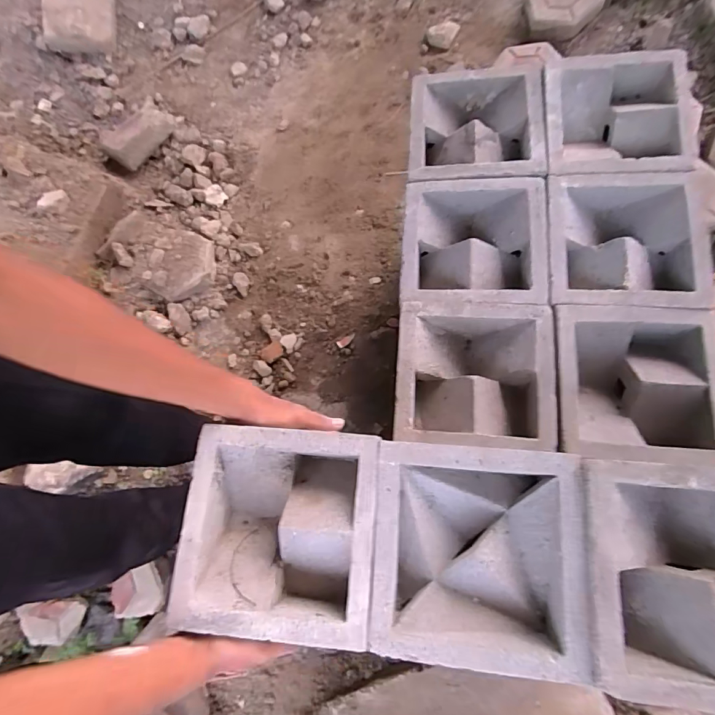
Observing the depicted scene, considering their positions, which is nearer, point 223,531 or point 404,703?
point 223,531

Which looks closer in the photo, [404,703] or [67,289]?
[67,289]

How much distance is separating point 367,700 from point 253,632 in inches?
22.25

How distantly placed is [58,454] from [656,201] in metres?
0.982

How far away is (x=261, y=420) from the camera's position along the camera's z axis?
18.31 inches

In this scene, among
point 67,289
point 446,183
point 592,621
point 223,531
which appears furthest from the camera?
point 446,183

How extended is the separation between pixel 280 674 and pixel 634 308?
955 mm

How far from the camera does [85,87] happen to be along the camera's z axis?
1324 mm

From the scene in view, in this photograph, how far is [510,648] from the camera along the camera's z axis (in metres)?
0.391

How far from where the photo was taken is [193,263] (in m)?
1.145

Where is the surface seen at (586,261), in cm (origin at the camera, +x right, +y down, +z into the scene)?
(33.3, -13.9, 60.8)

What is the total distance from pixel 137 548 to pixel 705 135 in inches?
64.53

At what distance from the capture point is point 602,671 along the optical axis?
0.357 m

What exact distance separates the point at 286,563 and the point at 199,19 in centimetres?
169.6

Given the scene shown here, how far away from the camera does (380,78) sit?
4.404 feet

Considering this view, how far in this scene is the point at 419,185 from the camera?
634 millimetres

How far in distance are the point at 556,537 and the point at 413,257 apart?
398 mm

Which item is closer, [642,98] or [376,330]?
[642,98]

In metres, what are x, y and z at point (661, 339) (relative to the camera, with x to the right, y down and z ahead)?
(0.408, -0.024, 0.562)

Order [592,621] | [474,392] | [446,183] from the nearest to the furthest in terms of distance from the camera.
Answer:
[592,621] < [474,392] < [446,183]

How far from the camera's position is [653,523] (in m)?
0.426

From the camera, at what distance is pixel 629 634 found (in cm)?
40.2

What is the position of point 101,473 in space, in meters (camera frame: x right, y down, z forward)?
(-0.615, 0.278, 1.007)
